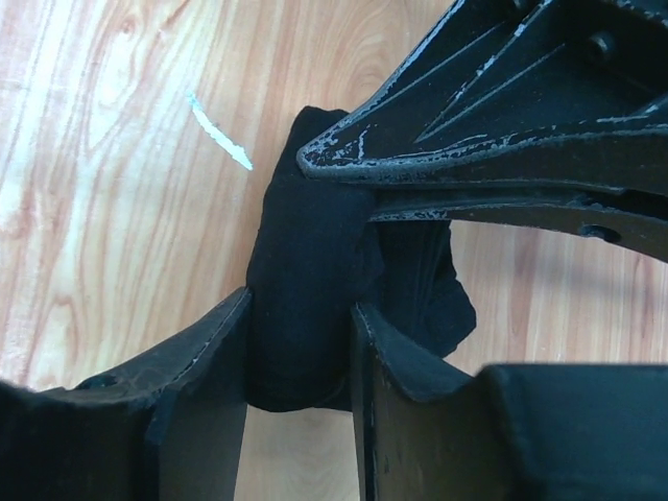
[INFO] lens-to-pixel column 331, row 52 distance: 7.0 inches
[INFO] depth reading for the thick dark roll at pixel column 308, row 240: 5.0 inches
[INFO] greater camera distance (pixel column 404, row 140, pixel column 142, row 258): Pixel column 142, row 258
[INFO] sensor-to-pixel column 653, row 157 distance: 3.3 inches
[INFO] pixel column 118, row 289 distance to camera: 5.6 inches
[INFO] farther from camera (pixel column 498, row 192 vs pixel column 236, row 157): Pixel column 236, row 157
